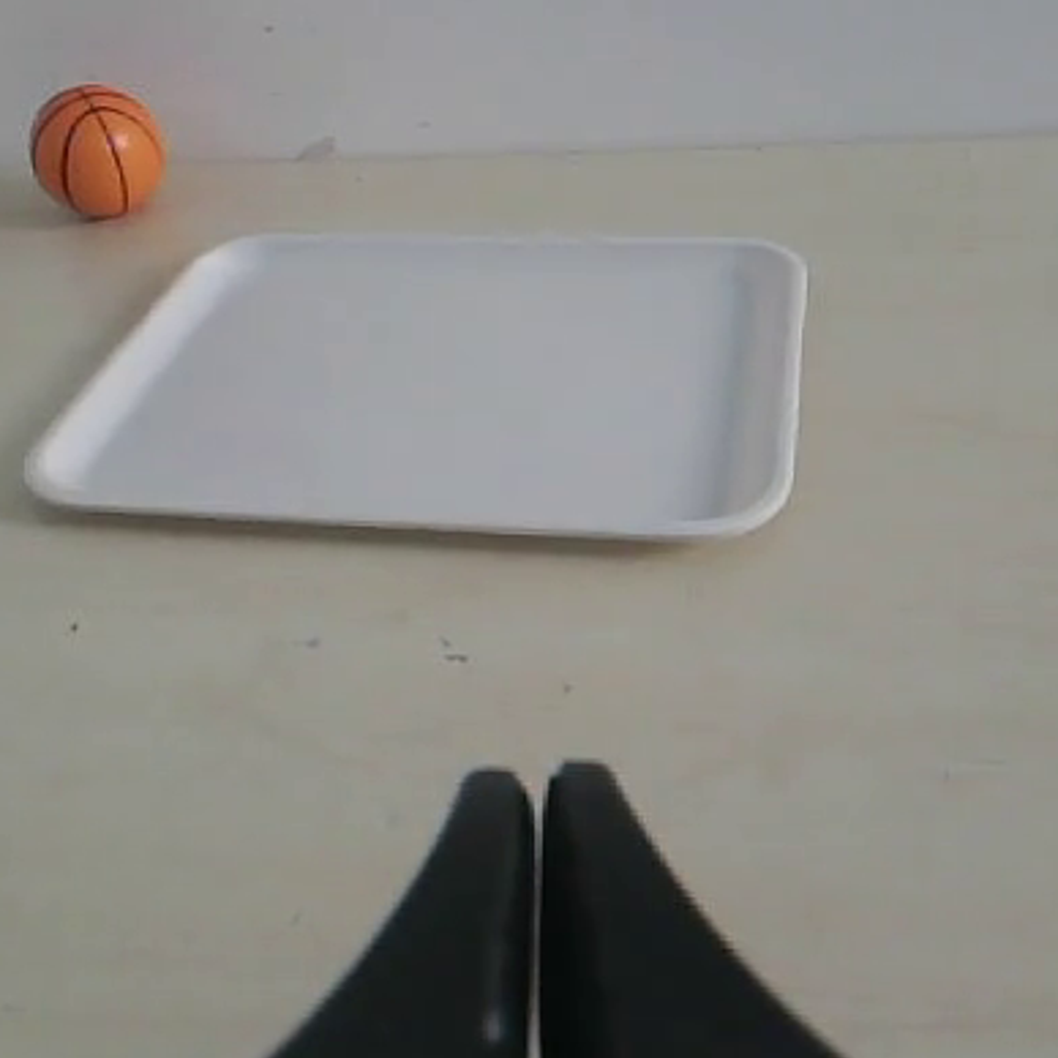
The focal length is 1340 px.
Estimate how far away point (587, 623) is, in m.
0.391
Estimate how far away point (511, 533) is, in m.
0.423
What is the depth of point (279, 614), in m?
0.405
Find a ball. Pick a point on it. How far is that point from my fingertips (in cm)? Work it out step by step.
Where the fingertips would meet: pixel (532, 863), depth: about 12.0 cm
Ball: pixel (96, 148), depth: about 62.0 cm
Forward = object depth - fingertip depth = 62.0 - 12.0 = 50.0 cm
Right of the fingertips: about -20.2 cm
Down from the fingertips: about -19.6 cm
Distance = sqrt(forward^2 + right^2 + down^2) = sqrt(50.0^2 + (-20.2)^2 + (-19.6)^2) = 57.4 cm
